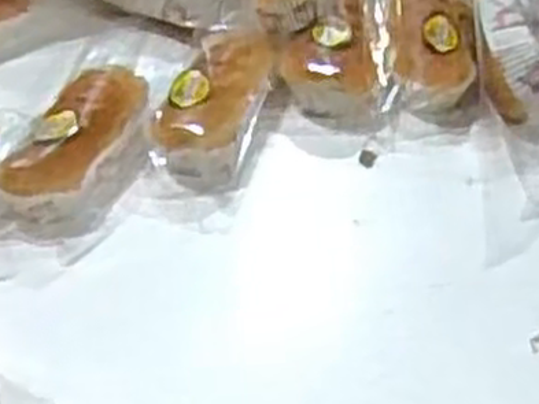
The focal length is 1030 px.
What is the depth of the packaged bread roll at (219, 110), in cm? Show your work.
Edge pixels: (242, 28), (181, 184)
Actual span ≈ 12.1 cm
Span in pixels = √((242 − 181)² + (184 − 28)²) = 168 px
Depth = focal length × actual span / span in pixels = 1030 × 12.1 / 168 = 74.2 cm
